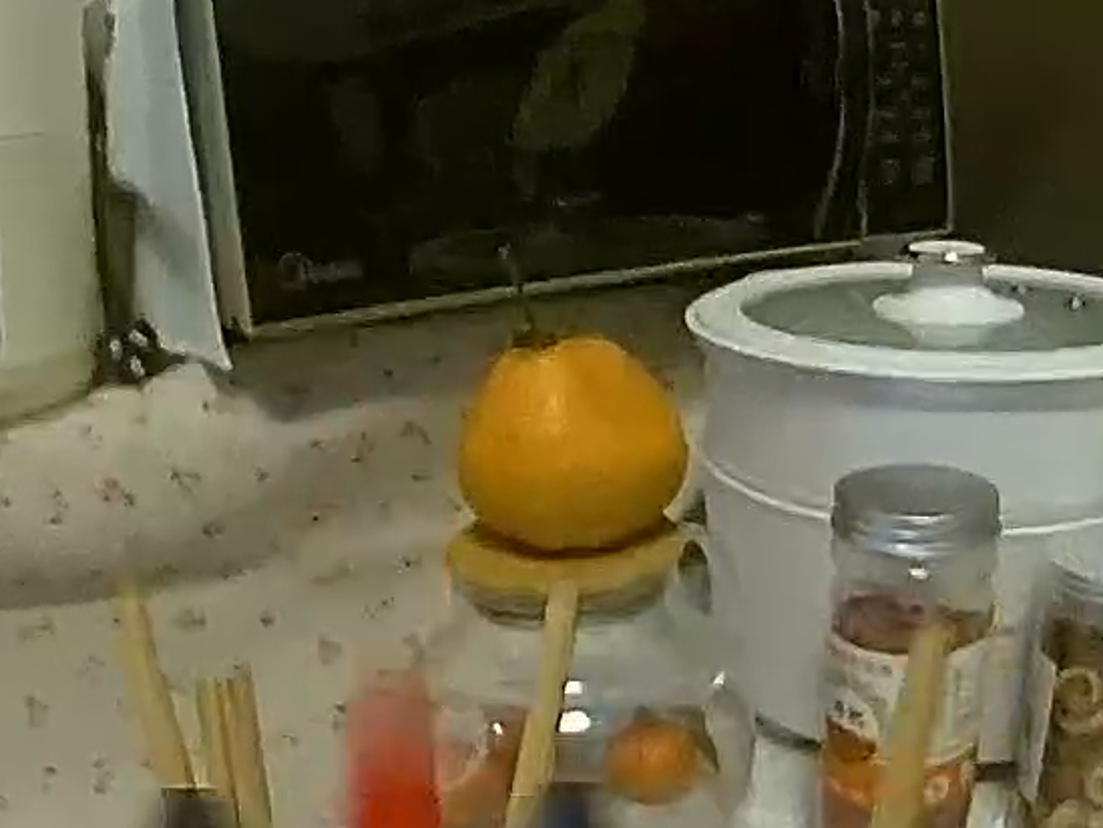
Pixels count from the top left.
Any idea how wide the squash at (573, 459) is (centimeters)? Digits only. 7.6
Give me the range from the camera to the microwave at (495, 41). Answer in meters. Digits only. 0.563
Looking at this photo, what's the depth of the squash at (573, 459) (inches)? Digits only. 15.5
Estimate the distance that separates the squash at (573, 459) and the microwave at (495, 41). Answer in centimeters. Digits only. 26.9
